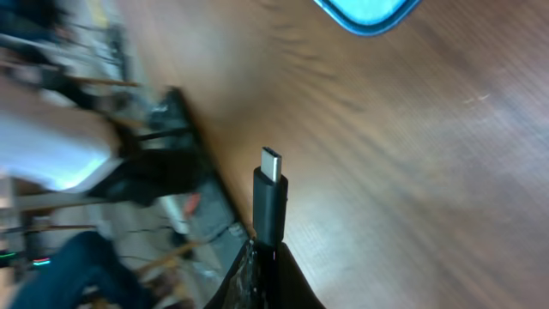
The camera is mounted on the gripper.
### how far past point column 405, row 44 is point column 244, row 21, depth-wise
A rough figure will do.
0.12 m

### how far past point column 344, row 42 is point column 56, row 280, depth-wise
A rough figure will do.
0.57 m

### how far past point column 389, row 127 is point column 62, row 294, depth-wise
A rough figure will do.
0.59 m

### Estimate the camera's range to point column 362, row 163. A rough figure will do.
0.29 m

### Taking depth into account, what's the distance between point column 344, row 42 and point column 405, row 44? A rough figure will do.
0.06 m

### Find the real distance, not the image one, between point column 62, row 294 and point column 362, row 163. A rough figure will do.
1.04 m

